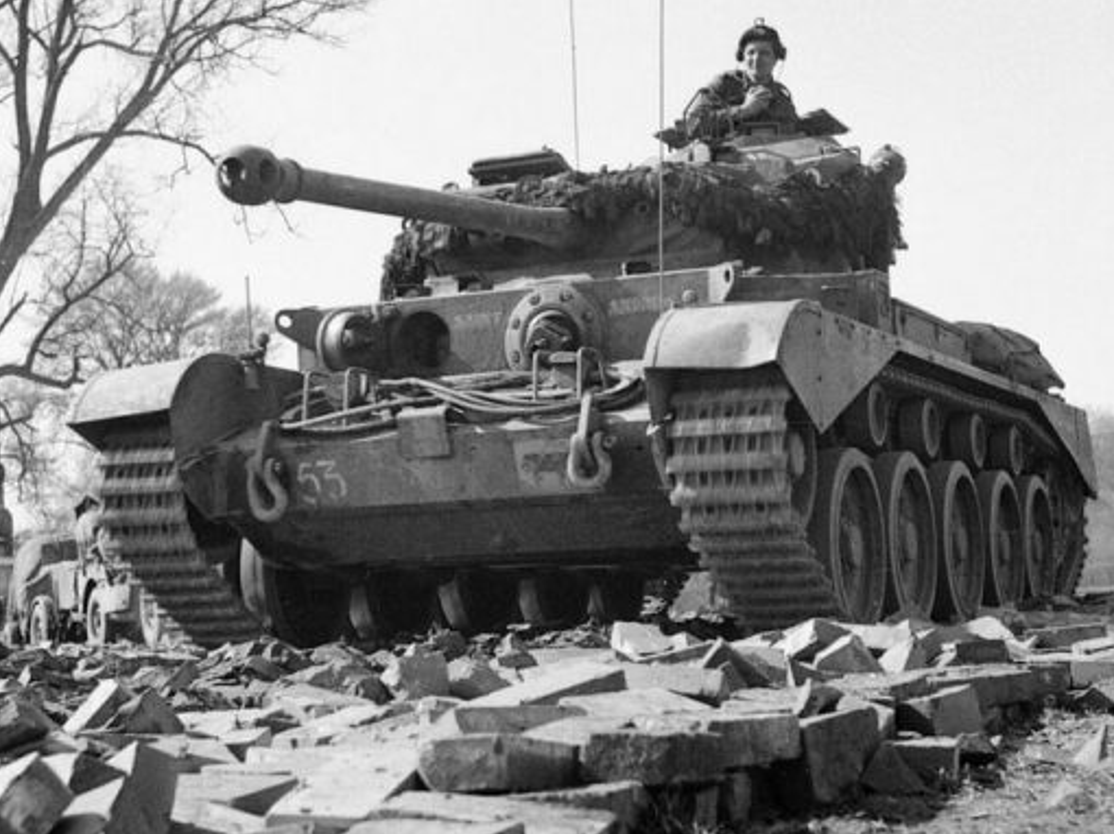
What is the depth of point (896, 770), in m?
4.613
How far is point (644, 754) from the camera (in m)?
3.992
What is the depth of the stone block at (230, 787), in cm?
404.7
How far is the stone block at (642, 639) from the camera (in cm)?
743.8
